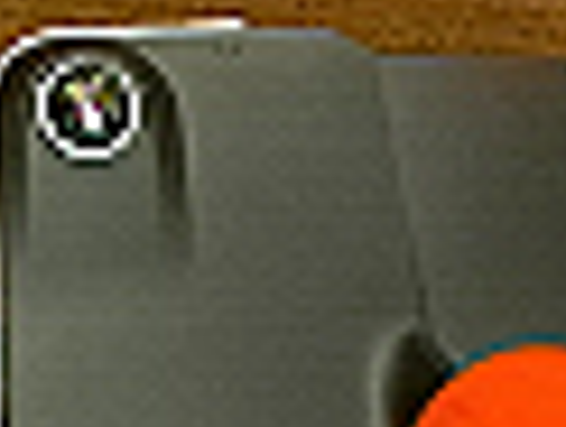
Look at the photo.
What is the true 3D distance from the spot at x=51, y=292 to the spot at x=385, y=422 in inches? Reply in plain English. Roughly 7.3 inches in a straight line.
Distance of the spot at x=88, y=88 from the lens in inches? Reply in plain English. It's 18.0 inches away.
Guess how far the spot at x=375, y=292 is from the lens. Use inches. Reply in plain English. I'd estimate 18.1 inches.
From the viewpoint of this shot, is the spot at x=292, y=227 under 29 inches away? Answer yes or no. yes
